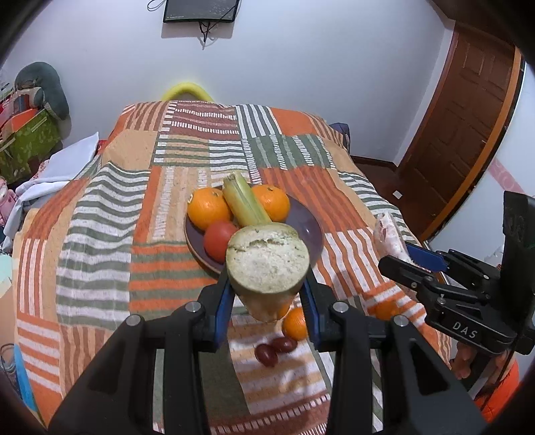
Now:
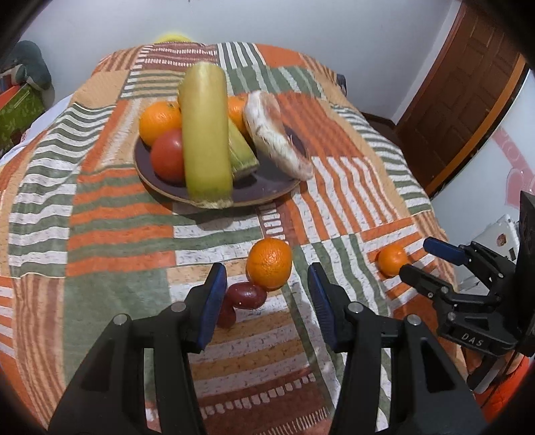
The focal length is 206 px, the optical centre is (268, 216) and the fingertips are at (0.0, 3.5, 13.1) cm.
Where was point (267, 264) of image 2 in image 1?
[298, 325]
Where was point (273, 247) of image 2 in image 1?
[301, 313]
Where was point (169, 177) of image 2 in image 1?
[220, 259]
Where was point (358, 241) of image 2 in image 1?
[360, 300]
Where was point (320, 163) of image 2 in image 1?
[331, 238]
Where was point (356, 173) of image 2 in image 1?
[360, 243]
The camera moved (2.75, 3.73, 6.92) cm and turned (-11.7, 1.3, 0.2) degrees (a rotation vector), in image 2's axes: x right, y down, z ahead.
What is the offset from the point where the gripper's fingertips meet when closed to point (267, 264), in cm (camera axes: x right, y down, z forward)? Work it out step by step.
Match in image 1: (298, 325)
Lens distortion: too large to triangulate
Depth ≈ 13.5 cm
Right of the camera = (x - centre x) · depth / focal length = (267 - 268) · 13.5 / 206 = -0.1 cm
Down from the camera = (y - centre y) · depth / focal length = (264 - 216) · 13.5 / 206 = 3.1 cm
Offset = (right, down, depth) - fingertips = (-0.1, 3.1, 13.5) - (0.0, 3.5, 13.1) = (-0.1, -0.4, 0.4) cm
Would closing now pinch that exact spot? yes
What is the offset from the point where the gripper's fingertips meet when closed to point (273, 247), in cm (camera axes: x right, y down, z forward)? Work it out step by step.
Match in image 1: (301, 313)
Lens distortion: too large to triangulate
Depth ≈ 14.2 cm
Right of the camera = (x - centre x) · depth / focal length = (273 - 268) · 14.2 / 206 = 0.3 cm
Down from the camera = (y - centre y) · depth / focal length = (247 - 216) · 14.2 / 206 = 2.1 cm
Offset = (right, down, depth) - fingertips = (0.3, 2.1, 14.2) - (0.0, 3.5, 13.1) = (0.3, -1.4, 1.1) cm
Would closing now pinch that exact spot? maybe
